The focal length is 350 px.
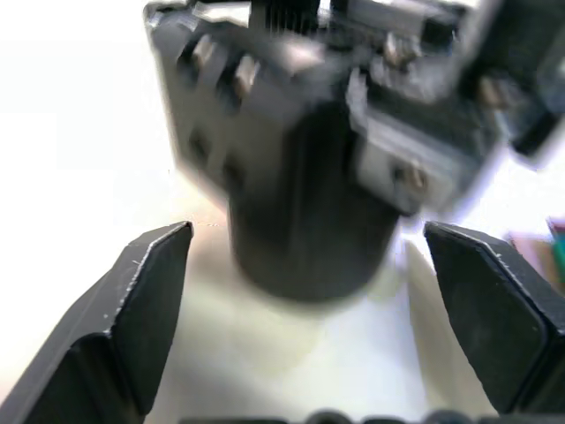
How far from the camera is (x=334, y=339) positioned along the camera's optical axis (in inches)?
3.63

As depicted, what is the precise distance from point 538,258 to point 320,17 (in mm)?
92

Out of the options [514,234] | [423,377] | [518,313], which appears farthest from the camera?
[514,234]

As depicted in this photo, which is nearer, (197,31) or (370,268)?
(197,31)

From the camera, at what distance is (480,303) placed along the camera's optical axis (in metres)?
0.072

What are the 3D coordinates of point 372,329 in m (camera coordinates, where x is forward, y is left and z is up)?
(0.094, -0.024, -0.032)

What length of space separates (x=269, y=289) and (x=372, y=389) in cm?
3.6

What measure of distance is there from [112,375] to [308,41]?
72mm

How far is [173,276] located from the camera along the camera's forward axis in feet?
0.284

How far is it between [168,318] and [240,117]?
52 millimetres

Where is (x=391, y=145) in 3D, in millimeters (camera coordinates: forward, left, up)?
(58, -18, 11)

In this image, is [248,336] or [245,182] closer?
[245,182]

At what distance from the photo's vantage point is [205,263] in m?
0.106

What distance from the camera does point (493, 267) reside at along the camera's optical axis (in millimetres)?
69

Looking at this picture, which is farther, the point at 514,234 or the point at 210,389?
the point at 514,234

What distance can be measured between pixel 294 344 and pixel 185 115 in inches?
2.45

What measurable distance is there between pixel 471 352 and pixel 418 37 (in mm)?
67

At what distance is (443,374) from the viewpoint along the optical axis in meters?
0.085

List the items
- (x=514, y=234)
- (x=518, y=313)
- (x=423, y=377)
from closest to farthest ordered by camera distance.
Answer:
1. (x=518, y=313)
2. (x=423, y=377)
3. (x=514, y=234)

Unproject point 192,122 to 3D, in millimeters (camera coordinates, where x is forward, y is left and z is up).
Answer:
(71, 18, 18)

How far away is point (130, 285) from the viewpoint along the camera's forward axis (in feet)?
0.214

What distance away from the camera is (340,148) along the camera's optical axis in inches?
2.37

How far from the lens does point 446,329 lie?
9.3 cm
